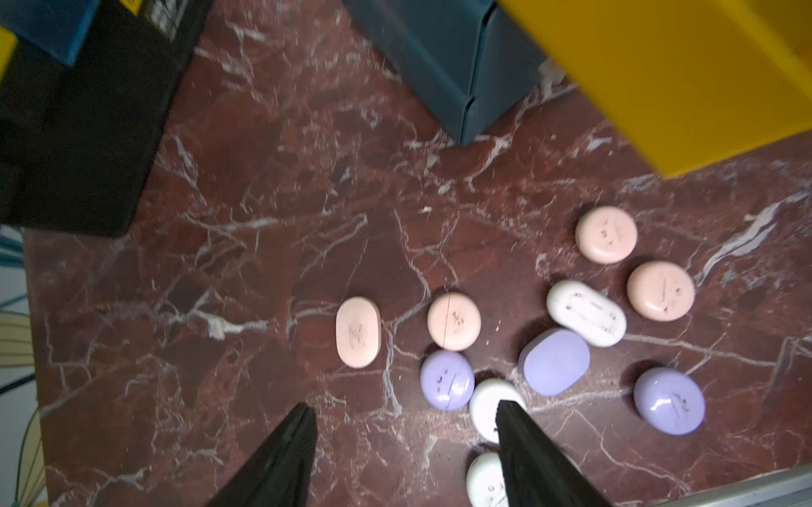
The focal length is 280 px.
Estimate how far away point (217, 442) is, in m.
0.290
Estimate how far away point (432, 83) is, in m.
0.252
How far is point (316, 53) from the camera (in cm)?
32.6
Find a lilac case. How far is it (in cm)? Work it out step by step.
Pixel: (554, 360)
Edges: (526, 381), (583, 339)
Apparent size = sqrt((583 - 526)**2 + (381 - 339)**2) = 71 px
Actual size ~ 6.0 cm
Distance from the camera = focal length * actual size / apparent size = 280 * 6.0 / 71 = 23.7 cm
